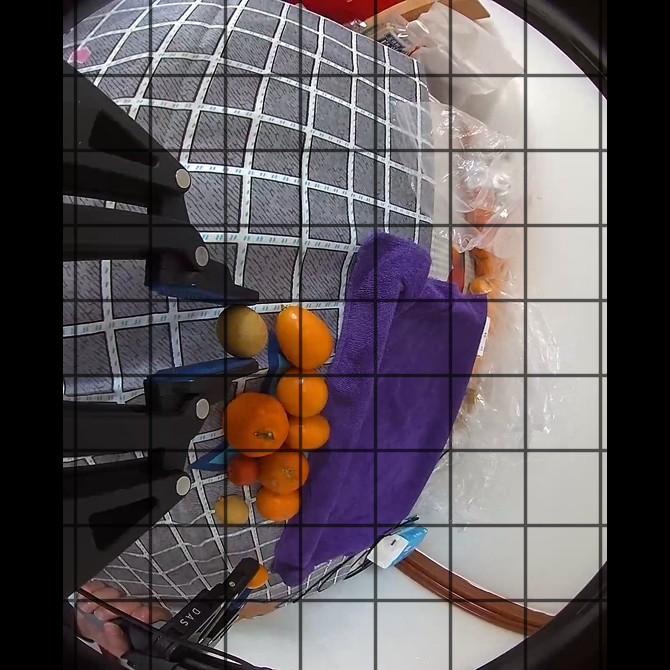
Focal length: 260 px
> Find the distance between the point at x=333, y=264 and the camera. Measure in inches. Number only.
6.9
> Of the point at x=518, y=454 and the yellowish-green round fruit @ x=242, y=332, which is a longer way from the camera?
point at x=518, y=454
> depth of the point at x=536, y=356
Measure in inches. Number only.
10.9
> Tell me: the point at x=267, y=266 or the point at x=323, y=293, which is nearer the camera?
point at x=267, y=266
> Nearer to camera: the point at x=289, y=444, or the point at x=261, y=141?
point at x=261, y=141
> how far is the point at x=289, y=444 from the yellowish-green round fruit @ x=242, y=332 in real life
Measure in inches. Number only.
4.1
